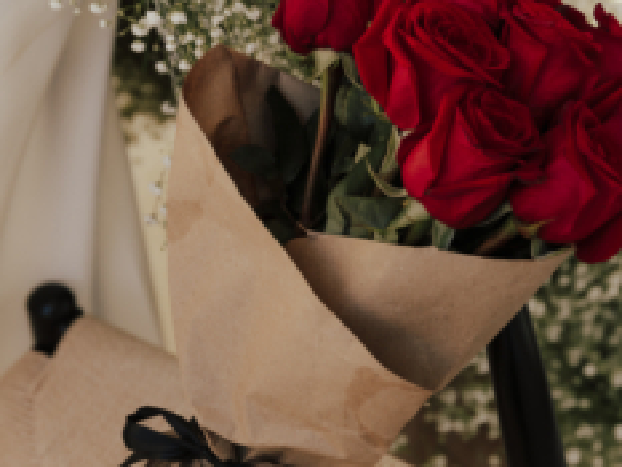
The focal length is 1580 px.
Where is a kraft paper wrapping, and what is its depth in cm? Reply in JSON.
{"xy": [270, 358], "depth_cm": 71.6}
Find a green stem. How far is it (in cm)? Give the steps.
Pixel: (321, 140)
Edges: (305, 225), (335, 62)
Size in the image = √((335 − 305)² + (225 − 62)²) = 166 px
Physical size ≈ 7.7 cm
Distance from the camera = focal length × physical size / size in the image = 1580 × 7.7 / 166 = 73.3 cm
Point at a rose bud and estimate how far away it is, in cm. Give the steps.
Pixel: (580, 190)
Edges: (564, 108), (596, 262)
Size in the image = √((596 − 564)² + (262 − 108)²) = 157 px
Physical size ≈ 6.3 cm
Distance from the camera = focal length × physical size / size in the image = 1580 × 6.3 / 157 = 63.4 cm
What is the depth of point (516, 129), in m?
0.64
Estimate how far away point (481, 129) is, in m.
0.63
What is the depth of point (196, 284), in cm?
75.1
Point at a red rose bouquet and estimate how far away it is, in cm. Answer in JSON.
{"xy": [353, 260], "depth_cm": 69.2}
